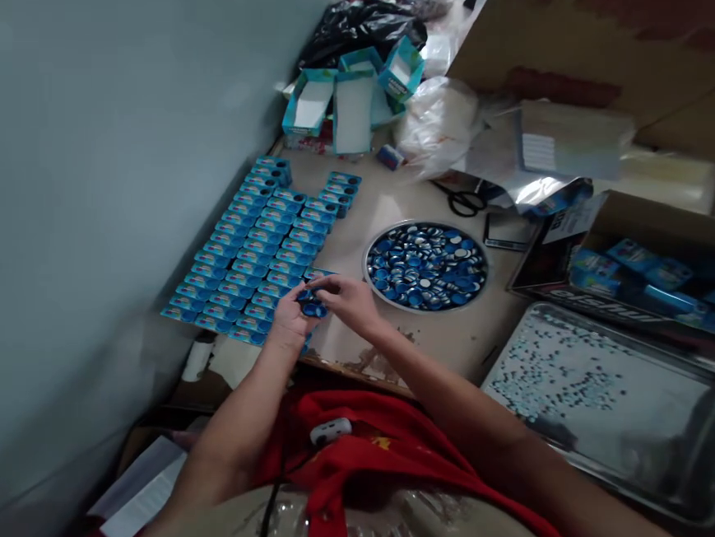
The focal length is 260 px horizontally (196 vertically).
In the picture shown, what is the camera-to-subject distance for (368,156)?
2.505 feet

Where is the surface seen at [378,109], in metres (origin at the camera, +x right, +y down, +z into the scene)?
(0.042, -0.487, 0.637)

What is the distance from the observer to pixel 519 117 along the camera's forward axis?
738mm

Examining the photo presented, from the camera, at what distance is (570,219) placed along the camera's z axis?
2.333ft

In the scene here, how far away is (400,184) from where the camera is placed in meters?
0.755

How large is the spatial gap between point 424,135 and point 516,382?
833 mm

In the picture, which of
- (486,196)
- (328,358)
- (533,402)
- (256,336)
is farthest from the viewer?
(486,196)

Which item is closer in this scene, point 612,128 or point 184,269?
point 184,269

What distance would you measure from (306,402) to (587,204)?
2.818ft

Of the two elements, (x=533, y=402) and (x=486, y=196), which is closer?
(x=533, y=402)

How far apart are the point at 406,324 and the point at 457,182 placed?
0.523m

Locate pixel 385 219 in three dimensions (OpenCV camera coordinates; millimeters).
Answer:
(68, -173, 732)

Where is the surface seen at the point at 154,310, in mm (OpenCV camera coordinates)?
(-489, 135, 552)

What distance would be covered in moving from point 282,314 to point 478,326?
51.5cm

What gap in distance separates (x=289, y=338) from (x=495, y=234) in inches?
25.41

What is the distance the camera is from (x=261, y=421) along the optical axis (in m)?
0.316

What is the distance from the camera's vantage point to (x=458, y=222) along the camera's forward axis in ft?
2.559

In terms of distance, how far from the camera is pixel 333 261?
0.662m

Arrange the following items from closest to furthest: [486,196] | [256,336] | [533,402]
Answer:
[256,336] < [533,402] < [486,196]

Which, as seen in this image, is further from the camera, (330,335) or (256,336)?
(330,335)

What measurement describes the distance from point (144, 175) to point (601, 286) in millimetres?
1353

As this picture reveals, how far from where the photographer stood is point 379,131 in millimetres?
787

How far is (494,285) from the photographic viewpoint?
0.750 meters
